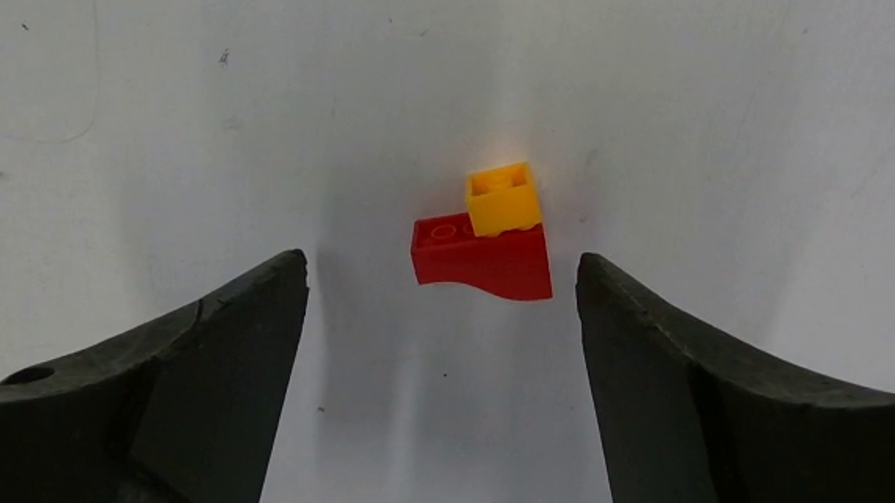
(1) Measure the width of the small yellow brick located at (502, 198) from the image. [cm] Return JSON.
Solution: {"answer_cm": 1.6}
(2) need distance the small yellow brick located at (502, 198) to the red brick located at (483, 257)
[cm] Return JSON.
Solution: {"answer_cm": 1.6}
